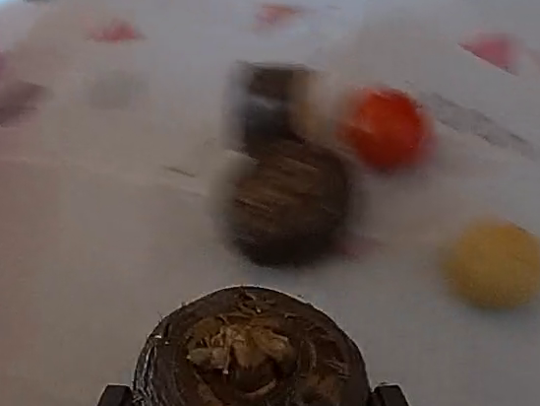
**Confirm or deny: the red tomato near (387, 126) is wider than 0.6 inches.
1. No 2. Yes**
2

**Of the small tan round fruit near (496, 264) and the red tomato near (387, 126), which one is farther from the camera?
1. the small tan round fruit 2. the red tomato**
2

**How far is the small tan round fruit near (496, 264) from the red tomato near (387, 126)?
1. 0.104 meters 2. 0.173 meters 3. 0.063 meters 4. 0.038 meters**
3

